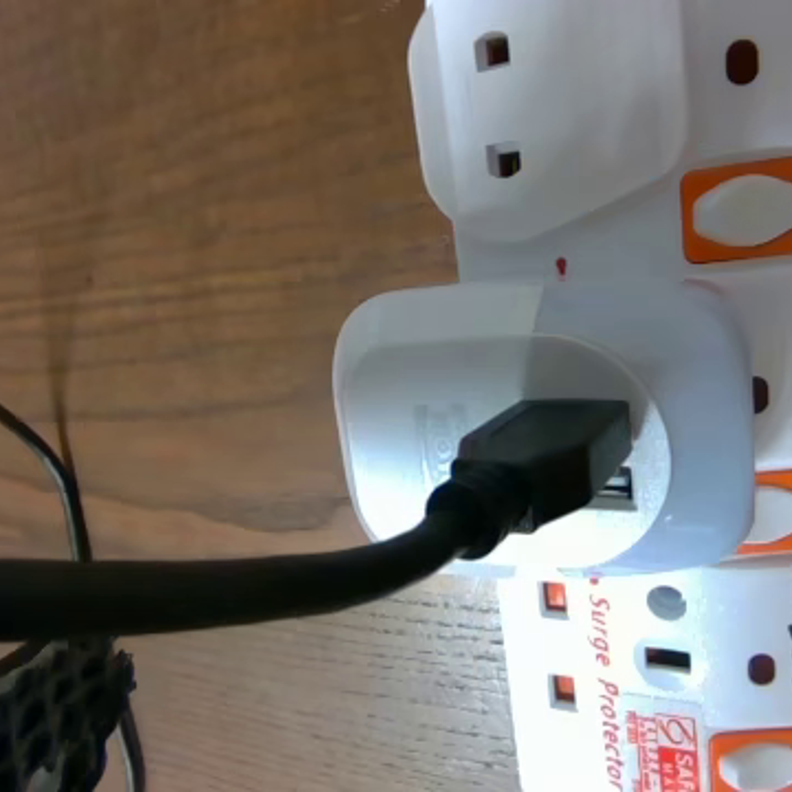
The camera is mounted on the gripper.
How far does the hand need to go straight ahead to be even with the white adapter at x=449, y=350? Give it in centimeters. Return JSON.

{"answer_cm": 3.1}

